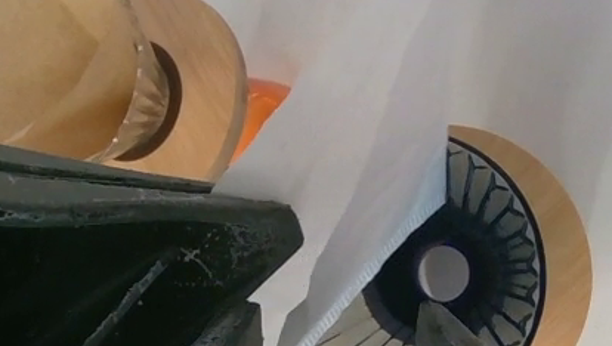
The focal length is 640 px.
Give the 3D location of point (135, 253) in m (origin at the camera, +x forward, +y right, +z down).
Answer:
(0.124, -0.033, 0.016)

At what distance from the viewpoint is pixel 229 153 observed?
30.9 cm

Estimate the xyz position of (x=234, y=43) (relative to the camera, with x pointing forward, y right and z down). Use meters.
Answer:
(0.312, -0.033, -0.060)

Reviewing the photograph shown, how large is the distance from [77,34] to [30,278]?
0.189 metres

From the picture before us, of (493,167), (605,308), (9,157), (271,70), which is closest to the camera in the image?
(9,157)

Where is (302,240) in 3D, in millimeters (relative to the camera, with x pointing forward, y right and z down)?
(156, -1, 17)

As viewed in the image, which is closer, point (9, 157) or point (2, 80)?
point (9, 157)

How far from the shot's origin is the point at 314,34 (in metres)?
0.450

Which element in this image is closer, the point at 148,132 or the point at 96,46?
the point at 96,46

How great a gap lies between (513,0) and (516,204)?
0.244 metres

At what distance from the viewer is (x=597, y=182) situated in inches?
14.07

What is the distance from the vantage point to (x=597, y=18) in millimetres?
371

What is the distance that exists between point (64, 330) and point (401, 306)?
16.5 centimetres

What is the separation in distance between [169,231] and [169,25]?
0.214 metres

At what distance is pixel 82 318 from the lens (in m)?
0.118

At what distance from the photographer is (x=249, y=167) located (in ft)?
0.479

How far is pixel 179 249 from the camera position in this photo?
0.130 m

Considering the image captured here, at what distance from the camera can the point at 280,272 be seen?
15.6cm

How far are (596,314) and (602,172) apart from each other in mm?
81

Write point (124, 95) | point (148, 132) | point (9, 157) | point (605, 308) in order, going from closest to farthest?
1. point (9, 157)
2. point (124, 95)
3. point (148, 132)
4. point (605, 308)

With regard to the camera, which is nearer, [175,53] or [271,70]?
[175,53]

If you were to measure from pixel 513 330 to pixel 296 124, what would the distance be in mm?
95

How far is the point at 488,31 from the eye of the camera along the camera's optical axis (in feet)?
1.308
